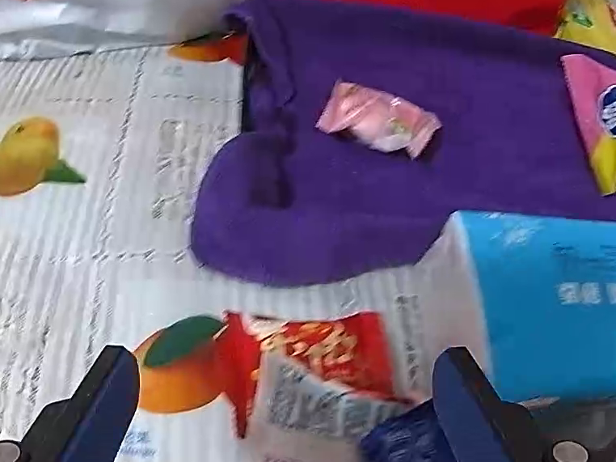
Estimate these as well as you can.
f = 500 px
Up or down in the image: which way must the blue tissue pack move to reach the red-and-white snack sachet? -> down
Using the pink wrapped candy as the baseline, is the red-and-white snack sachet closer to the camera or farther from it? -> closer
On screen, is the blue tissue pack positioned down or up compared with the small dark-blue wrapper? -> up
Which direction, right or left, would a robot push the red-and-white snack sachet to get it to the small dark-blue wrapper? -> right
